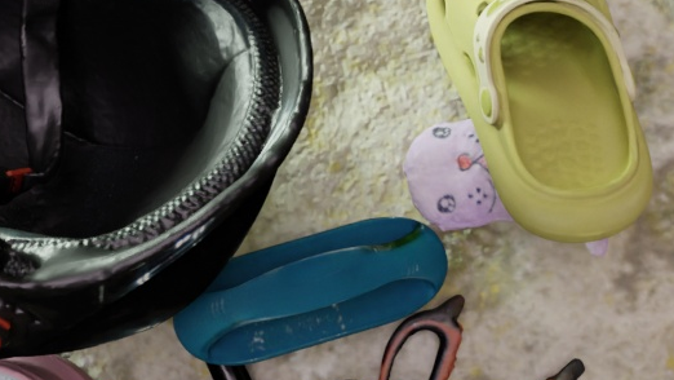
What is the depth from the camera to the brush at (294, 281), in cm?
59.5
